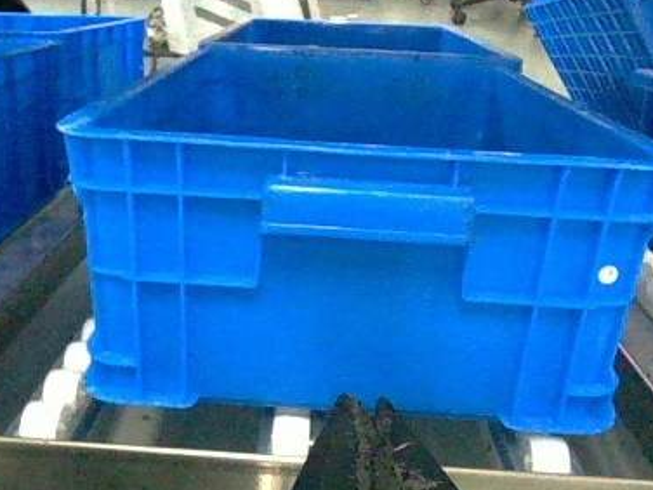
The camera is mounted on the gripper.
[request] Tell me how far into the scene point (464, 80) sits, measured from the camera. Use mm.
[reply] 742 millimetres.
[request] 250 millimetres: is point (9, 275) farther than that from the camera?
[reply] Yes.
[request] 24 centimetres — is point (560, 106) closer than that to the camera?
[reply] No.
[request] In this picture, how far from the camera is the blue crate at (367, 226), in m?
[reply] 0.344 metres.
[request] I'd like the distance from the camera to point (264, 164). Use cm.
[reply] 34.5 centimetres.
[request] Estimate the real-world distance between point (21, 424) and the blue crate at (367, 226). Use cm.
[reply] 22.8 centimetres.
